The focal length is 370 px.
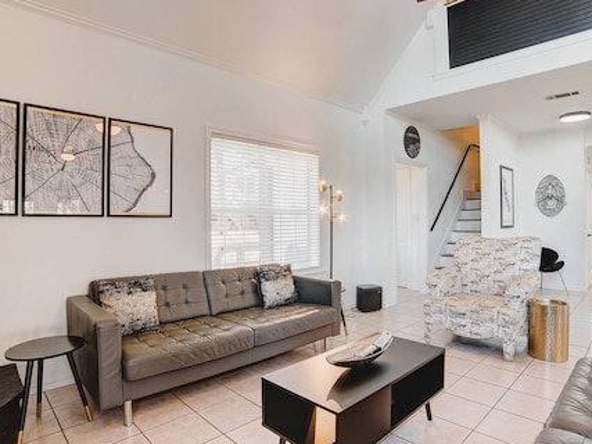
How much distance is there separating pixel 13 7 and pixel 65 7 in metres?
0.33

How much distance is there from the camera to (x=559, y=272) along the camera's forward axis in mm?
6145

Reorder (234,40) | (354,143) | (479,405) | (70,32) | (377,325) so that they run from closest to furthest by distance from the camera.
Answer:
(479,405) < (70,32) < (234,40) < (377,325) < (354,143)

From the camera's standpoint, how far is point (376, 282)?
17.1 feet

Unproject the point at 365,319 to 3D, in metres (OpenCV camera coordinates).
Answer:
(0.89, 1.24, 4.63)

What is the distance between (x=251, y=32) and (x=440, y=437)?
12.2 ft

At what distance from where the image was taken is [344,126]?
5.11 meters

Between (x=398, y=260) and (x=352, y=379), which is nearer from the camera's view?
(x=352, y=379)

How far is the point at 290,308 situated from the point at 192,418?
1302mm

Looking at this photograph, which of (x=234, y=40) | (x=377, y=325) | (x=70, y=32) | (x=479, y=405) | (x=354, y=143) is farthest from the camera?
(x=354, y=143)

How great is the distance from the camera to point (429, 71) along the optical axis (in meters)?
4.65

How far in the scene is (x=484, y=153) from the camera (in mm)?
5280

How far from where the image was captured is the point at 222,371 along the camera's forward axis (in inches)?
109

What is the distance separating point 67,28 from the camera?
2.93 metres

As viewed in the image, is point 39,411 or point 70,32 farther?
point 70,32

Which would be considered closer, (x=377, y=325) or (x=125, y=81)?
(x=125, y=81)

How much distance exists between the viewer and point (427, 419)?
7.58 ft

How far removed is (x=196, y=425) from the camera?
2.36m

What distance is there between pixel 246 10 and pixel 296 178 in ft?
6.17

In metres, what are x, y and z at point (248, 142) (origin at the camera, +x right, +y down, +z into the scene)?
(-0.51, -0.88, 4.08)

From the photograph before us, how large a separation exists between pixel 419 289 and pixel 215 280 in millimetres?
4081

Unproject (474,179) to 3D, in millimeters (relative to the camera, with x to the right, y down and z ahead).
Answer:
(3984, -942, 7954)

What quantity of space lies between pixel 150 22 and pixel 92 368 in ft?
8.98
